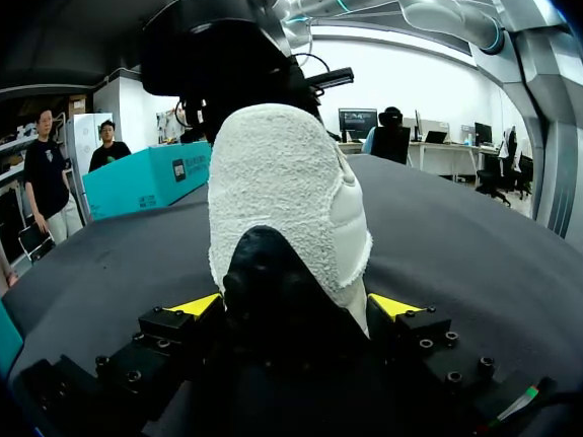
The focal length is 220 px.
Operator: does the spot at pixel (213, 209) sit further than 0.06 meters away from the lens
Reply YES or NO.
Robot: YES
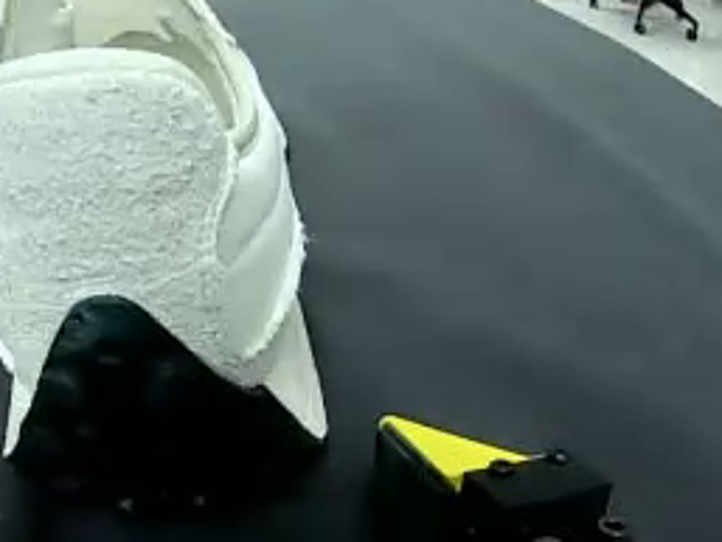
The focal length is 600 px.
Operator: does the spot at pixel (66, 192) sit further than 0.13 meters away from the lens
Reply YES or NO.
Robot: NO
